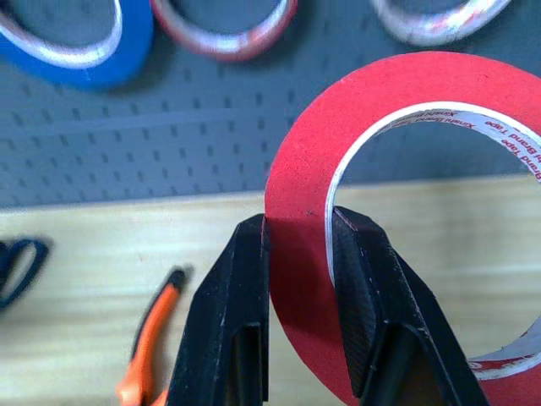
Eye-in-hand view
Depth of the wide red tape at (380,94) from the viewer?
10.0 cm
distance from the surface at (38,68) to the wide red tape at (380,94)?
22.1 cm
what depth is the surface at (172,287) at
26.8 cm
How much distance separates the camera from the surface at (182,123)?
27.0 cm
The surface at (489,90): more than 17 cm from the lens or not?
no
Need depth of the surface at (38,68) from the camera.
21.3 cm
